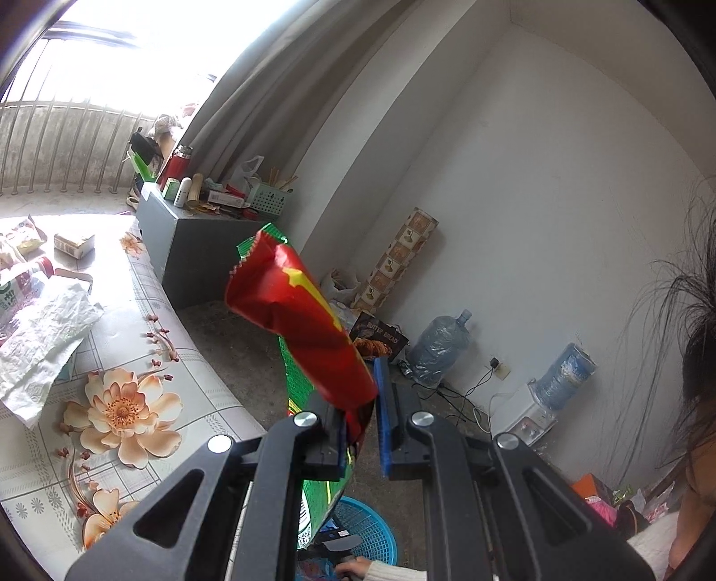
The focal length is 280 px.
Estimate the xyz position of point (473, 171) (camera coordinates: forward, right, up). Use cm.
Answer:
(139.8, 67.3, 76.3)

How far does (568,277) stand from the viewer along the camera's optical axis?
1.291 metres

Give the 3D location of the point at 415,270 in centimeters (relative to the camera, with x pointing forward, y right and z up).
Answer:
(163.3, 33.3, 18.3)

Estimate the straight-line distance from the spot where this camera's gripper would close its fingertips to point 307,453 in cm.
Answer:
6.4

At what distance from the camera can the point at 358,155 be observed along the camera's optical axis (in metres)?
1.093

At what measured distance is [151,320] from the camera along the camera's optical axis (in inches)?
10.70

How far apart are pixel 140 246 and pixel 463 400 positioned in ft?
5.786

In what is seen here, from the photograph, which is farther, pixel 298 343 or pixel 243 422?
pixel 243 422

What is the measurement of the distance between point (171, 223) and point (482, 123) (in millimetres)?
1702

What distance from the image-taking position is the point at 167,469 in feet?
0.518

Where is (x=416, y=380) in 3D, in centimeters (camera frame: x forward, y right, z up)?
(148.1, 31.8, -44.8)

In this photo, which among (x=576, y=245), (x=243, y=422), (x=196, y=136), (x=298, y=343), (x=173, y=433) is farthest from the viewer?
(x=576, y=245)

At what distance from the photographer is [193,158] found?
31.77 inches

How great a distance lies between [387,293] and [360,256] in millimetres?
328

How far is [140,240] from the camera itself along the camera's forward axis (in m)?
0.383

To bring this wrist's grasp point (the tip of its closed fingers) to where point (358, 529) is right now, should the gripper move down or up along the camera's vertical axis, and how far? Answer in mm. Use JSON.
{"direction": "down", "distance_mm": 496}

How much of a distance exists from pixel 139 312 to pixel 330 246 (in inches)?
48.34

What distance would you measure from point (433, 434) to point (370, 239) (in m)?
1.670

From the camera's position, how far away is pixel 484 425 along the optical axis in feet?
4.720

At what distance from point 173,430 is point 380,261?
142.4 centimetres

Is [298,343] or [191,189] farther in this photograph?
[191,189]

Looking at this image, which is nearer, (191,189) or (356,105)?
(191,189)

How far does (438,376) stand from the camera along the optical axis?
1.477 metres

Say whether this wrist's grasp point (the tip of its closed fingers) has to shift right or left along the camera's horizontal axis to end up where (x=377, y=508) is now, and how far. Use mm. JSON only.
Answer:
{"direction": "right", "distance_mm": 56}

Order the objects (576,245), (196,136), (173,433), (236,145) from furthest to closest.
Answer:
(576,245)
(236,145)
(196,136)
(173,433)

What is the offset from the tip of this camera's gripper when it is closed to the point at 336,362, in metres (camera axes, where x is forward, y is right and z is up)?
(-0.054, -0.006, 0.017)

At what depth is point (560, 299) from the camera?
1.330 meters
